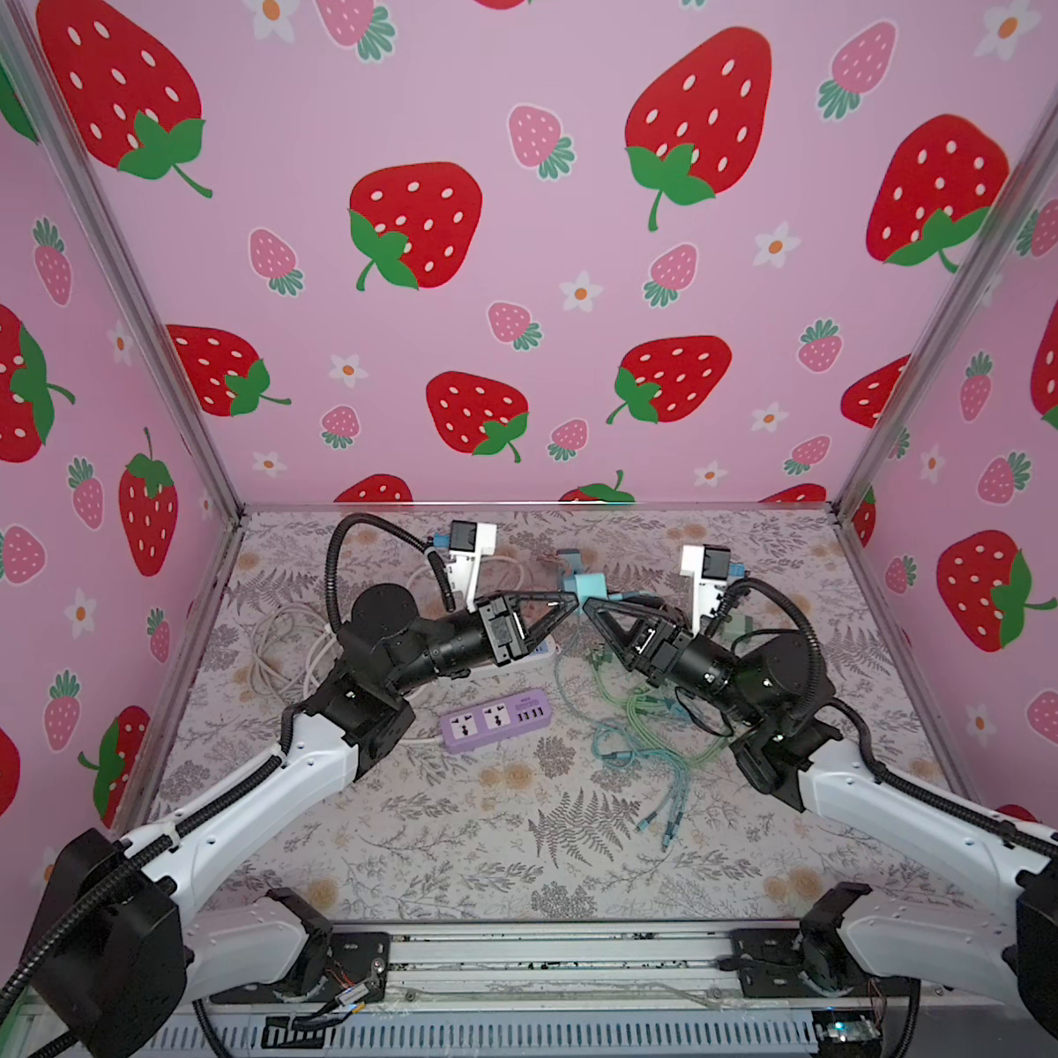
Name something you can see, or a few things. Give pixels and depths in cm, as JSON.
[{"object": "purple power strip", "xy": [485, 725], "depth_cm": 92.6}, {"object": "aluminium base rail", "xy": [447, 993], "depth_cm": 74.1}]
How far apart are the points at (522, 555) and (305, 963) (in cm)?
70.6
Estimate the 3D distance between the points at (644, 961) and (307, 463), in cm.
95.7
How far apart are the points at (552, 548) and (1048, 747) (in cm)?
74.3
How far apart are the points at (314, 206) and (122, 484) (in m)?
0.475
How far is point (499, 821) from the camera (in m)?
0.872
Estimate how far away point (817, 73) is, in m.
0.753
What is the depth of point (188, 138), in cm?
80.0
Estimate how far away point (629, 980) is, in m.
0.746
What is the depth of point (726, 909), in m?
0.799
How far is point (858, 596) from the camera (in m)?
1.118
